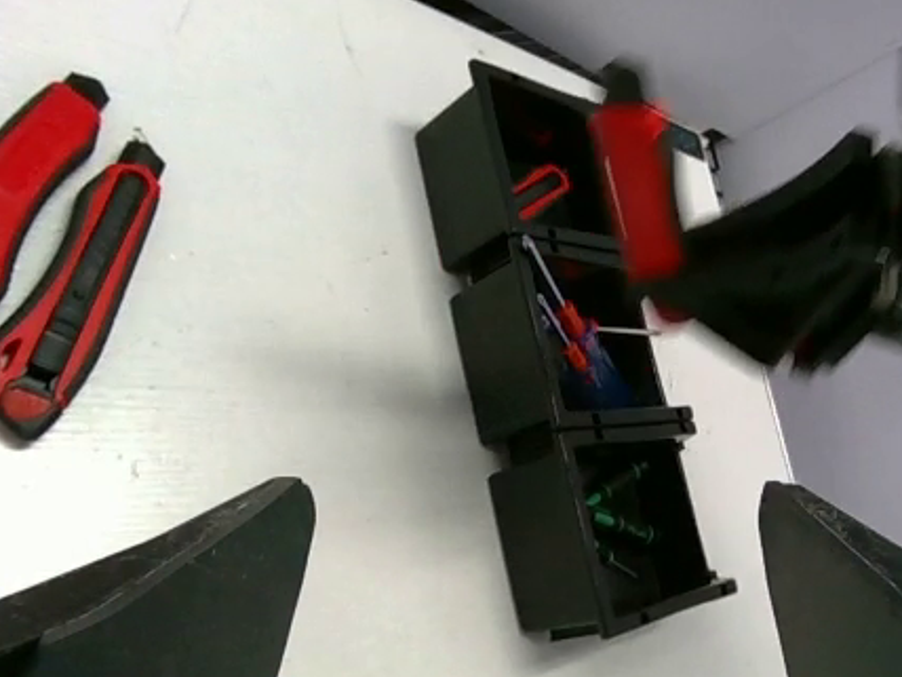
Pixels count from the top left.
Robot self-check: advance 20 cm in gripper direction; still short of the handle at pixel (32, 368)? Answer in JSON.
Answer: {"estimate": false}
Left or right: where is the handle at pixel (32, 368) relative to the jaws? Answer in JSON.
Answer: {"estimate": "left"}
